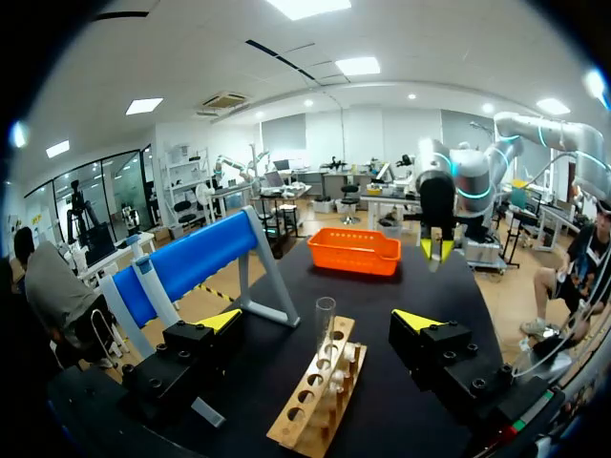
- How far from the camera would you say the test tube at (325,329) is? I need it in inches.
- 8.4 inches
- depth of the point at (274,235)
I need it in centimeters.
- 258.8 centimeters
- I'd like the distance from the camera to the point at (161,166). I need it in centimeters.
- 332.8 centimeters
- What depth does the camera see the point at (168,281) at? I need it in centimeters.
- 21.2 centimeters
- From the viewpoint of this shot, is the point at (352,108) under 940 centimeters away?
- yes
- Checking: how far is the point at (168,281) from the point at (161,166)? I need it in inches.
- 187.7 inches
